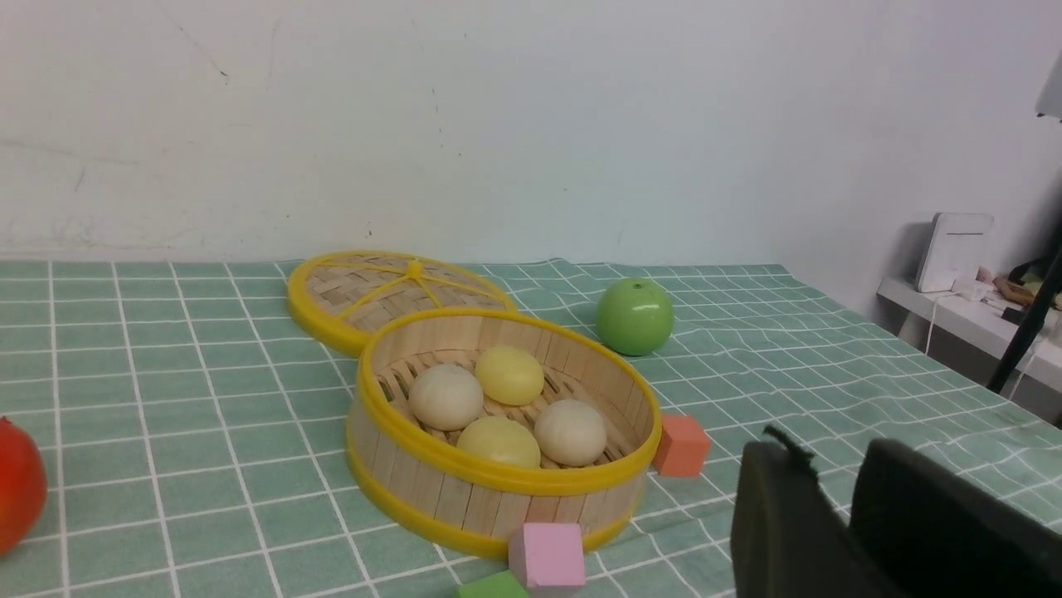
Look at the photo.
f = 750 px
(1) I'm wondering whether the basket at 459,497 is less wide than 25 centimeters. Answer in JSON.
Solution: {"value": true}
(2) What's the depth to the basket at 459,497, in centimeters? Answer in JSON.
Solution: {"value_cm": 45.1}
